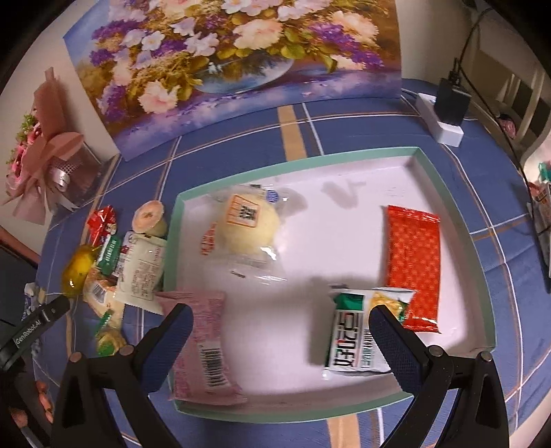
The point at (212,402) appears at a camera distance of 13cm.
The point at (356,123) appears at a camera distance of 26cm.
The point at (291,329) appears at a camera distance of 17cm.
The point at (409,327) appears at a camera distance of 14cm.
